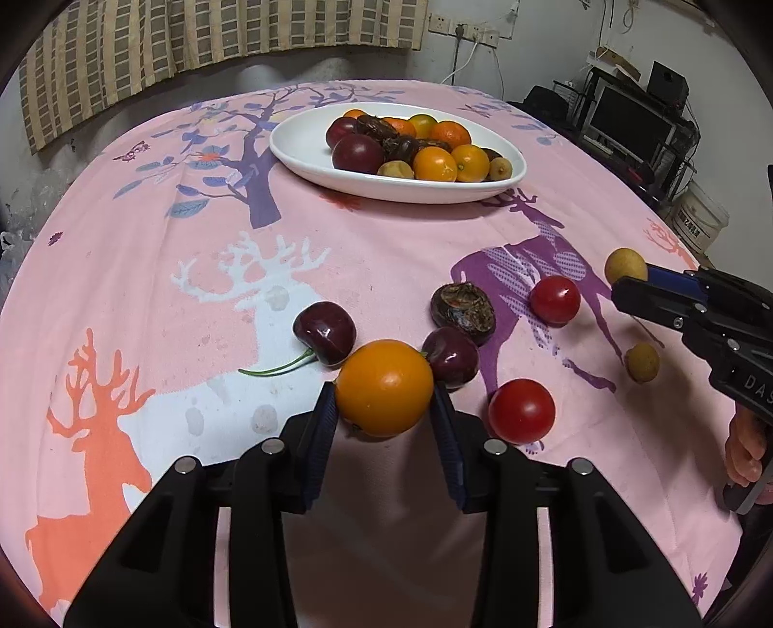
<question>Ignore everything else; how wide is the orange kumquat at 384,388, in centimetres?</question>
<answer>It's about 3.5cm across.</answer>
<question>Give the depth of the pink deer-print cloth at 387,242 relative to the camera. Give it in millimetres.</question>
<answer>188mm from the camera.</answer>
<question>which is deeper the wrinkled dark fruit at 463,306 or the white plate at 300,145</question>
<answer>The farther one is the white plate.</answer>
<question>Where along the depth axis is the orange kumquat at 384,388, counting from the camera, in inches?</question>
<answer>4.0in or so.</answer>
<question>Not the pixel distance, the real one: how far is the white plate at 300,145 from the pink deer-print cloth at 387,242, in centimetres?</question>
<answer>The distance is about 16.7cm.</answer>
